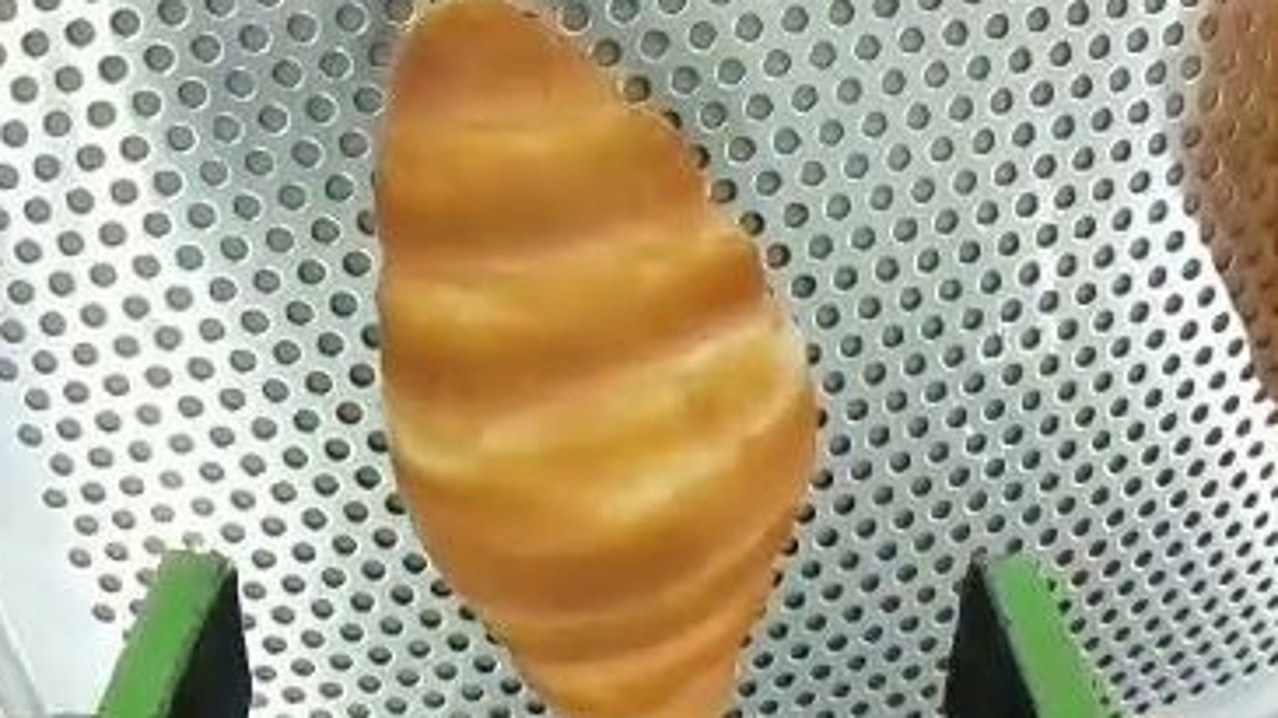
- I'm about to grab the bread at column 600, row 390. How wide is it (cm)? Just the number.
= 6.2
